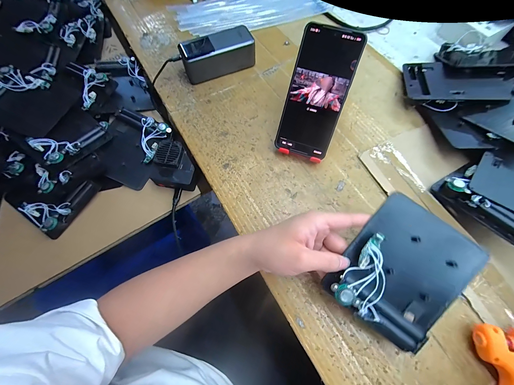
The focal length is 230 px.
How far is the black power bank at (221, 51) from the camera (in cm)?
42.5
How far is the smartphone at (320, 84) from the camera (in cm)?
32.0
